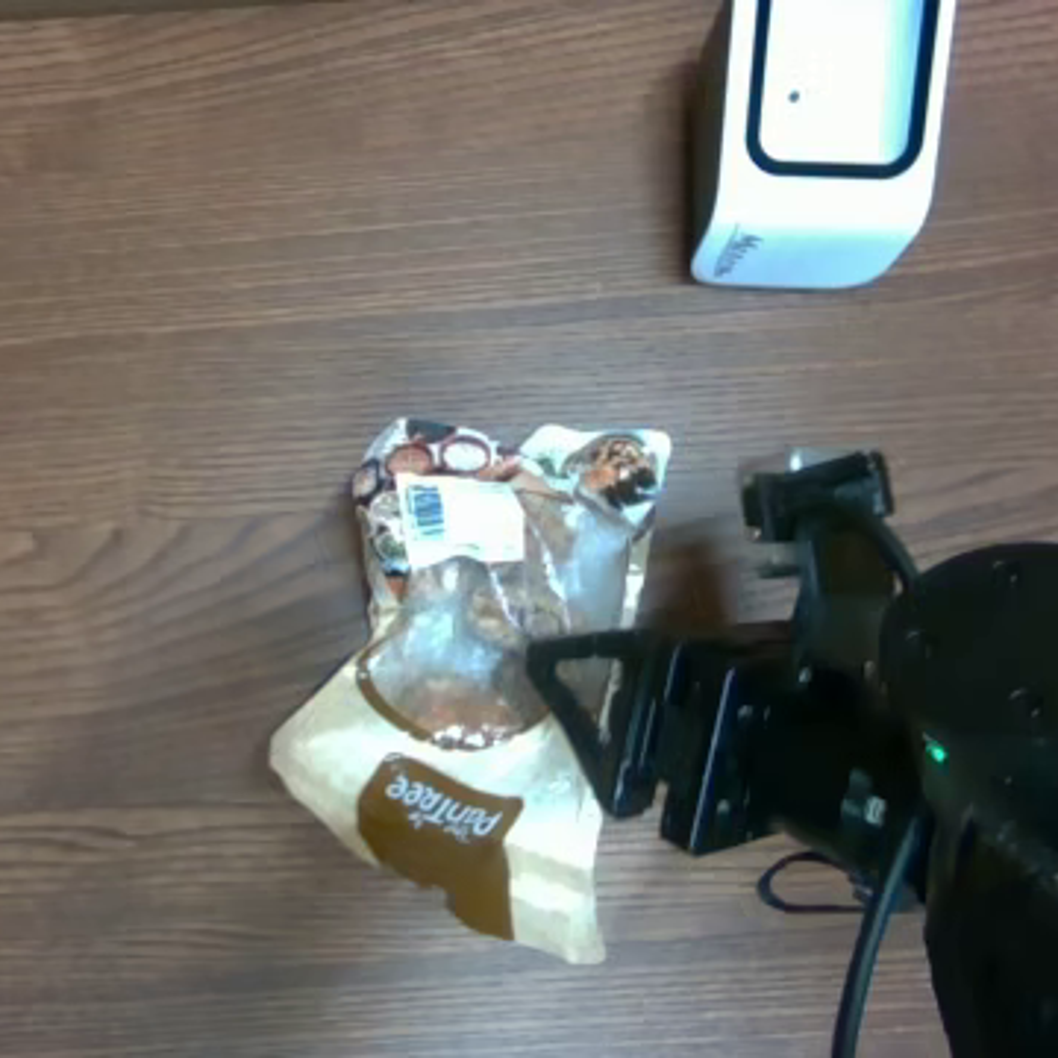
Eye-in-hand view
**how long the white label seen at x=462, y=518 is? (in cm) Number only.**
4.8

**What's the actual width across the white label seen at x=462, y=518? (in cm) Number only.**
3.0

